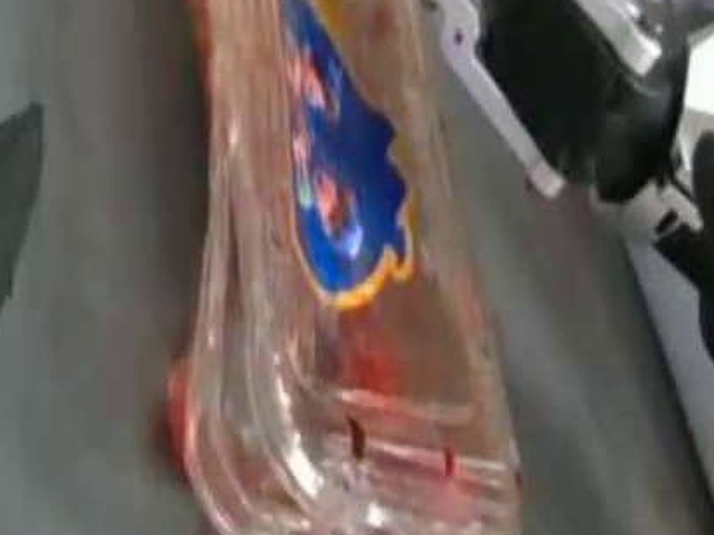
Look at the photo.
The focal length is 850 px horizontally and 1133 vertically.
Give me the direct distance from the tray at x=337, y=226 to the spot at x=370, y=228.
1.5 centimetres
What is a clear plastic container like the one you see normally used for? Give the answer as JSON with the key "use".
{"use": "holding or packaging items"}
please estimate depth for the tray at x=337, y=226
18.8 centimetres
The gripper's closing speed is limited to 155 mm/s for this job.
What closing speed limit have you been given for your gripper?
My gripper's closing speed is limited to 155 mm/s.
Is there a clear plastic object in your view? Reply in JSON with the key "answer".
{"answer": "yes"}
Between the spot at x=339, y=171 and the spot at x=640, y=282, which is further from where the shot was taken?
the spot at x=640, y=282
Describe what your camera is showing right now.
A clear, shiny plastic container or package with a blue and yellow label lies on a grey surface, with black and white mechanical parts at the upper right.
